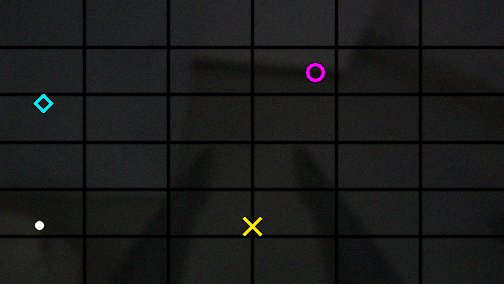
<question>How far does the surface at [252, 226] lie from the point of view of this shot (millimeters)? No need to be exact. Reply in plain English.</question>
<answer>446 mm.</answer>
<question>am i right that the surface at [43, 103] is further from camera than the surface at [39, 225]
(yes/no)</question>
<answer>no</answer>
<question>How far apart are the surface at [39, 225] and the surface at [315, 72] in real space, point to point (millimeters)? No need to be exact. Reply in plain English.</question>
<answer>Best guess: 967 mm.</answer>
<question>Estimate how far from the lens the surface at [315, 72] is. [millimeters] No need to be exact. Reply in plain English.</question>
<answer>About 885 mm.</answer>
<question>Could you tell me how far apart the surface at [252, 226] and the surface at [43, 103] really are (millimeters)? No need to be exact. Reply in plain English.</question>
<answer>Straight line: 415 mm.</answer>
